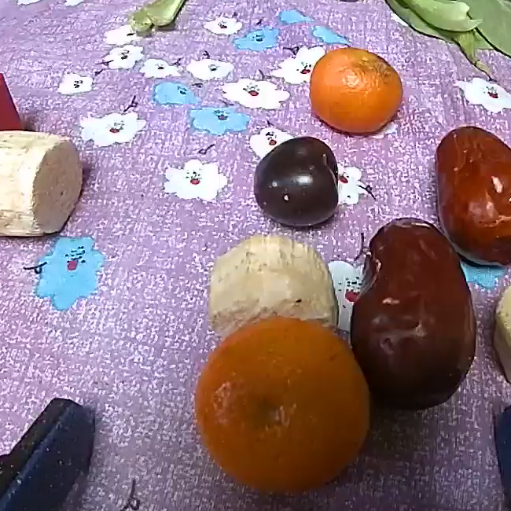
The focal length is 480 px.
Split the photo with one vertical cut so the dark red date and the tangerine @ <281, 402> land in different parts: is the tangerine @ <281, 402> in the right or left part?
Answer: left
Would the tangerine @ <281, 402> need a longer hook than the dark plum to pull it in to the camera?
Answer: no
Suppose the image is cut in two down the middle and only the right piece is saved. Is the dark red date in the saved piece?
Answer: yes
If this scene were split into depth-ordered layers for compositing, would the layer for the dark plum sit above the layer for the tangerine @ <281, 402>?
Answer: no
